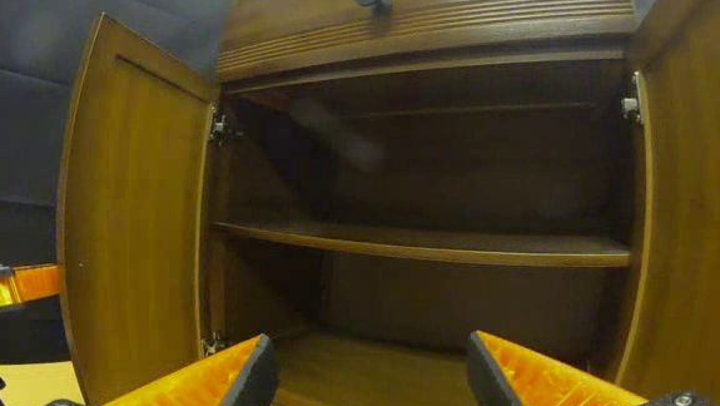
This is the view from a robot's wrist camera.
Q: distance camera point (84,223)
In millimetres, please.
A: 343
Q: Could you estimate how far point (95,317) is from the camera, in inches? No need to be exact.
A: 14
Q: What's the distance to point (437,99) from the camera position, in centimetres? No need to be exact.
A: 57
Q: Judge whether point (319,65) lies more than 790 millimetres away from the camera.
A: no
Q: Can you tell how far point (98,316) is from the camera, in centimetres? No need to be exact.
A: 35
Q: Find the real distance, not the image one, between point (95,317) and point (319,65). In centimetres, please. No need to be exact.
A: 42
